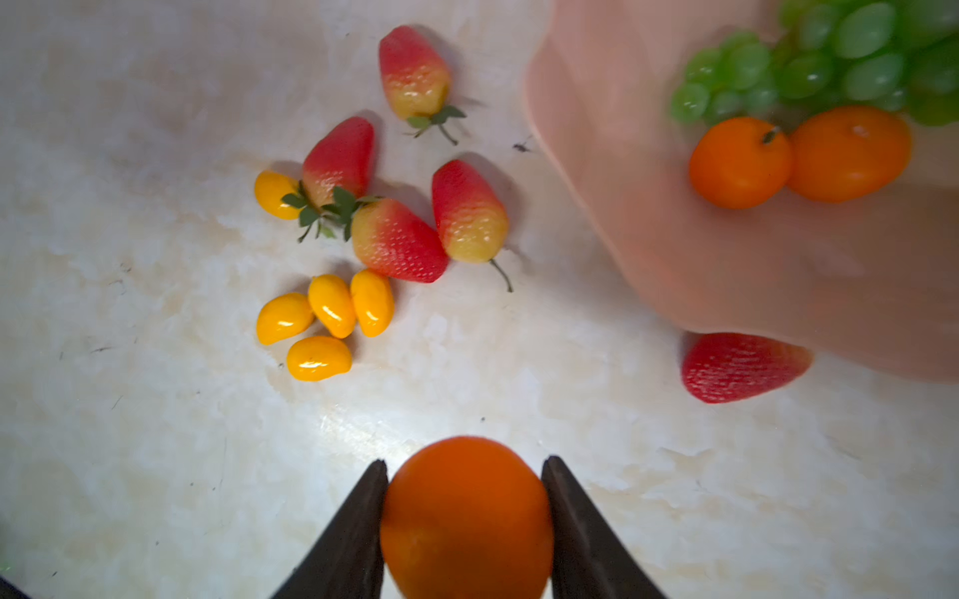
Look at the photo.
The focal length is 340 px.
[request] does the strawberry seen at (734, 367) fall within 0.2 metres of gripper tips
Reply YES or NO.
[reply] YES
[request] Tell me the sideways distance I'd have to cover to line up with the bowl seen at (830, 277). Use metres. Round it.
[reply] right by 0.17 metres
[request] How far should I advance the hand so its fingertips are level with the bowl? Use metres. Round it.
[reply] 0.08 metres
